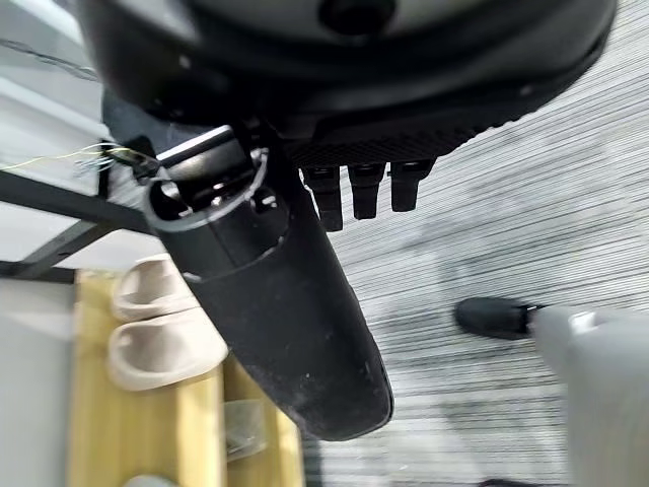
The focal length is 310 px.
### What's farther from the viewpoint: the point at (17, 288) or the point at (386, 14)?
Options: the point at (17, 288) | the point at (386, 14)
the point at (17, 288)

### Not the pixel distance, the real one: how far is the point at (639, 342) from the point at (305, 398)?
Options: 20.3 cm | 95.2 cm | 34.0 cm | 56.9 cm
20.3 cm

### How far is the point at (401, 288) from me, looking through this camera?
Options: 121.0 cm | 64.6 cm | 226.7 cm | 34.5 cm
64.6 cm

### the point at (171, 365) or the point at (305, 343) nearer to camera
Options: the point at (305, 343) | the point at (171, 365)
the point at (305, 343)

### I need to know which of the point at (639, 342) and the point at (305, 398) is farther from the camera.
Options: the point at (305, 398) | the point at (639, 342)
the point at (639, 342)

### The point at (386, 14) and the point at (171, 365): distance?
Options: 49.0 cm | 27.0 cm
49.0 cm

